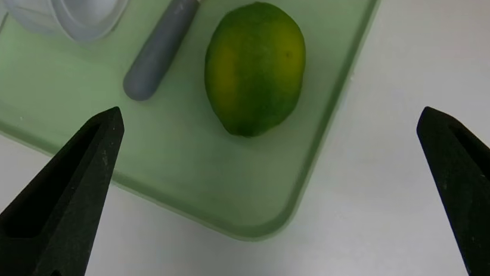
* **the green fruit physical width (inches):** 2.3
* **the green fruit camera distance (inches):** 8.7
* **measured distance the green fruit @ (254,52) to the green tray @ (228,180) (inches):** 4.0
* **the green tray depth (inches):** 11.2
